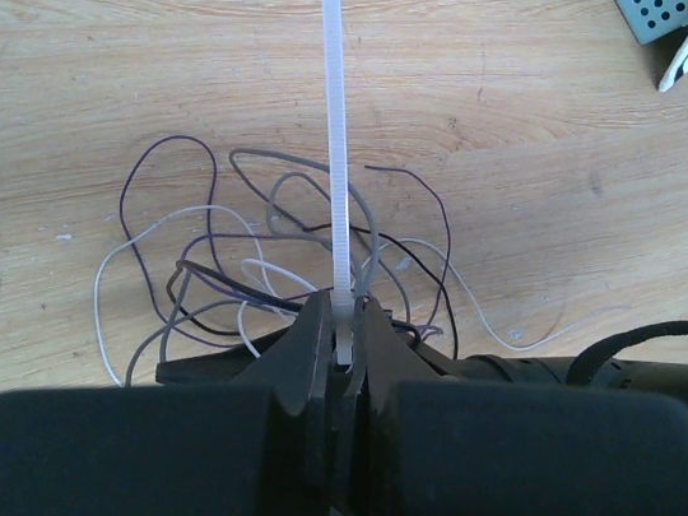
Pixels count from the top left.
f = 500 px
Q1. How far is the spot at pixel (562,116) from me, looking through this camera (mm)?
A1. 468 millimetres

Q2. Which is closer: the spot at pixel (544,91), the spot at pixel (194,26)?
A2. the spot at pixel (194,26)

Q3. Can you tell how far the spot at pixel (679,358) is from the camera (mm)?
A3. 484 millimetres

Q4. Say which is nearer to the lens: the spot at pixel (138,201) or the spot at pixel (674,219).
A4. the spot at pixel (138,201)

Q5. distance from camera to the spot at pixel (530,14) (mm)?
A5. 471 millimetres

